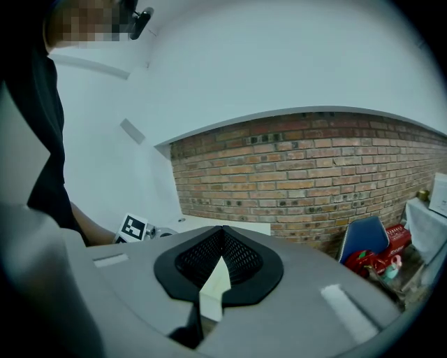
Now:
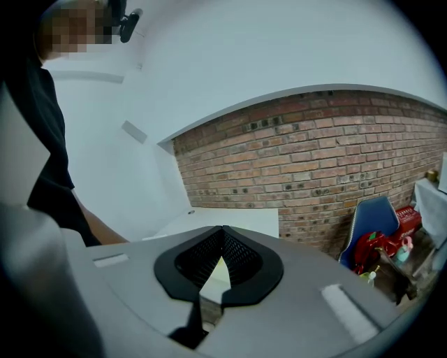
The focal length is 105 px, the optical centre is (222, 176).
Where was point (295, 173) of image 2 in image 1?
[290, 190]
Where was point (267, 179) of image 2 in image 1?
[262, 193]
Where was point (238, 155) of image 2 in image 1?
[235, 167]
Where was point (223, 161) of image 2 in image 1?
[220, 171]
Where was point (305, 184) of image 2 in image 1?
[299, 202]
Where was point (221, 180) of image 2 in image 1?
[216, 190]
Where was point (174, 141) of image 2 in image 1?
[172, 146]
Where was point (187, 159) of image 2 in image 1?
[183, 165]
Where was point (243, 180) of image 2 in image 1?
[238, 193]
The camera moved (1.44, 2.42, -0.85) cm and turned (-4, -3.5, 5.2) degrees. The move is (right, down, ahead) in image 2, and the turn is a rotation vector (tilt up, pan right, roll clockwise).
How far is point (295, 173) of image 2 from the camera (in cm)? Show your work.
In image 1: (290, 190)
Lens distortion: too large to triangulate
Depth by eye ≈ 56.9 cm
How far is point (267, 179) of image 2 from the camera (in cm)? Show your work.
In image 1: (262, 193)
Lens distortion: small
Corrected for the turn = (262, 193) rotated by (4, 3.5, -5.2) degrees = (270, 182)
Parallax in x = 270 - 267 = 3 px, too small to triangulate
Depth by eye ≈ 65.6 cm
